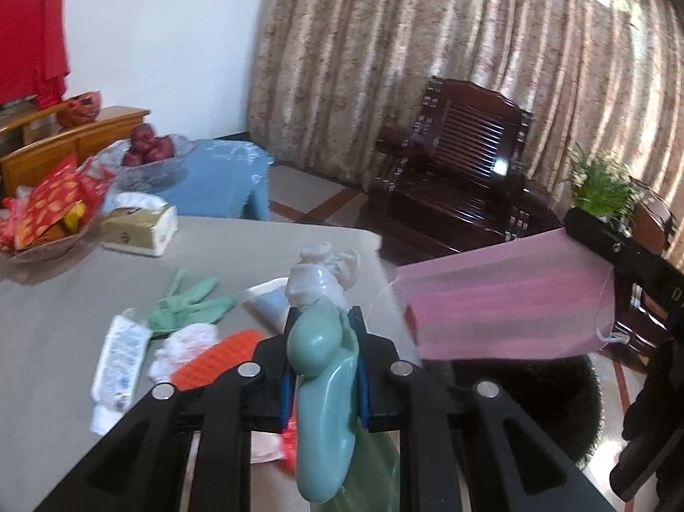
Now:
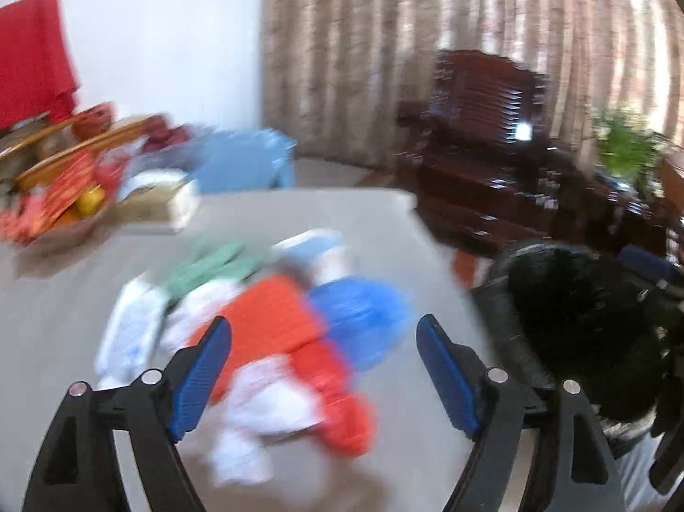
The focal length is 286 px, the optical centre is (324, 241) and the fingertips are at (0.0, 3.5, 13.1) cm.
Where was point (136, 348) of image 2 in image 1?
[125, 379]
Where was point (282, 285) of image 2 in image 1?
[257, 336]
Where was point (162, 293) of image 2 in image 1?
[147, 327]
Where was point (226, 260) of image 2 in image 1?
[204, 295]
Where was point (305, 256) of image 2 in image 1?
[278, 305]
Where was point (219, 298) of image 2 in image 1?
[202, 340]
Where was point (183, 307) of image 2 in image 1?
[170, 346]
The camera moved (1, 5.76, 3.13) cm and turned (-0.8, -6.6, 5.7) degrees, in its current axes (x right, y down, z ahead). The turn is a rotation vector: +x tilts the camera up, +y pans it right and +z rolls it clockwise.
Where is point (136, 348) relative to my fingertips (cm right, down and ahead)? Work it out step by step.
In image 1: (125, 379)
Lens distortion: too large to triangulate
Depth ≈ 20.8 cm
Right of the camera ≈ -17.4 cm
Down from the camera ≈ 9.9 cm
From the fingertips = (right, down, depth) - fingertips = (-17.4, 9.9, 20.8) - (0.0, 3.5, 13.1) = (-17.4, 6.4, 7.7) cm
Between the fingers? no
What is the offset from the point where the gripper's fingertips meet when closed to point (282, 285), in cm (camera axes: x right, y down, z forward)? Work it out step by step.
In image 1: (257, 336)
Lens distortion: too large to triangulate
Depth ≈ 23.6 cm
Right of the camera = (x - centre x) * depth / focal length = (282 - 324) * 23.6 / 286 = -3.5 cm
Down from the camera = (y - centre y) * depth / focal length = (285 - 241) * 23.6 / 286 = 3.6 cm
From the fingertips = (right, down, depth) - fingertips = (-3.5, 3.6, 23.6) - (0.0, 3.5, 13.1) = (-3.5, 0.1, 10.5) cm
Between the fingers? no
